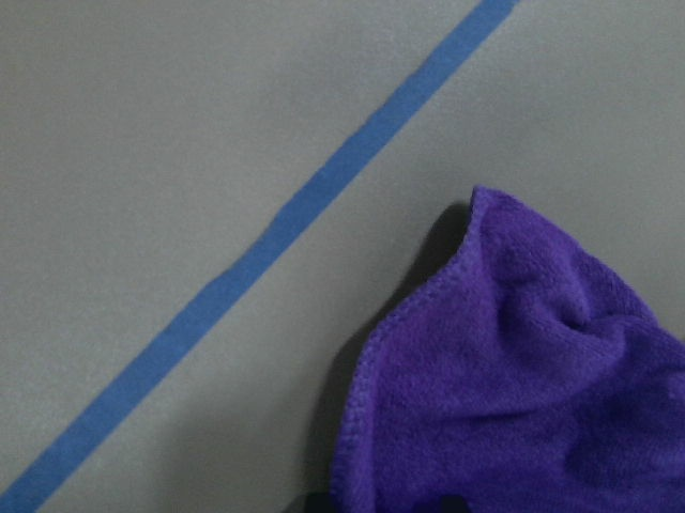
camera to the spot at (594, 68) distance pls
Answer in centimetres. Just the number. 18.0
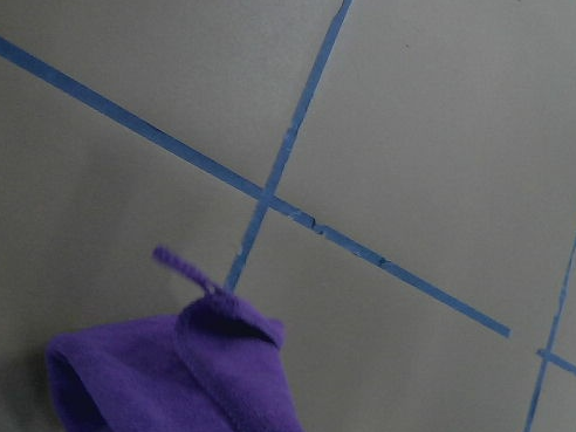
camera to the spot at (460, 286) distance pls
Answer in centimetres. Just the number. 53.1
